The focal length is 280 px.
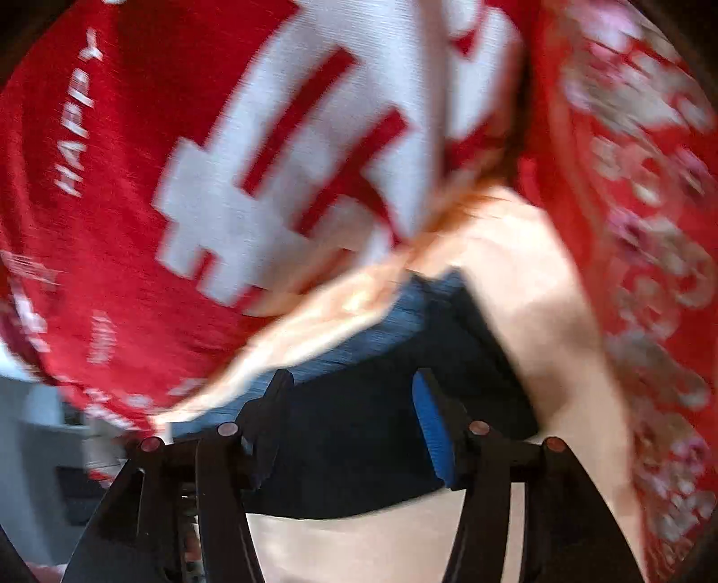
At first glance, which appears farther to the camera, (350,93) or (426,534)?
(426,534)

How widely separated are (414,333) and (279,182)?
0.134 m

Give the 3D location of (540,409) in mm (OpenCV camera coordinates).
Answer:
(115, 64, 138)

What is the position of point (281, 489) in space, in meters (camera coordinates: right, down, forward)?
(-0.077, 0.187, 0.235)

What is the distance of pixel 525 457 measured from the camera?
0.068m

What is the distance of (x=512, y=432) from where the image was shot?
5.56 inches

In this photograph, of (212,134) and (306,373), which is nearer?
(212,134)

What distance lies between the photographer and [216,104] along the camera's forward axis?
87mm

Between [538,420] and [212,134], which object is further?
[538,420]

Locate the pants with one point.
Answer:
[359,449]

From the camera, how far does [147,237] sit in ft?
0.447

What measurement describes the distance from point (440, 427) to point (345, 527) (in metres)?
0.199

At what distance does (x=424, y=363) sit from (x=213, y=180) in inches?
6.76

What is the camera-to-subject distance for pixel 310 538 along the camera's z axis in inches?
8.47

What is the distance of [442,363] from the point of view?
0.181m

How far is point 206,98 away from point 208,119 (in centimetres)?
1.1

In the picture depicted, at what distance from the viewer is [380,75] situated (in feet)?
0.285

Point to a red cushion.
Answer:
(628,224)

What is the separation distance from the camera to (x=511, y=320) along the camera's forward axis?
16.1 centimetres
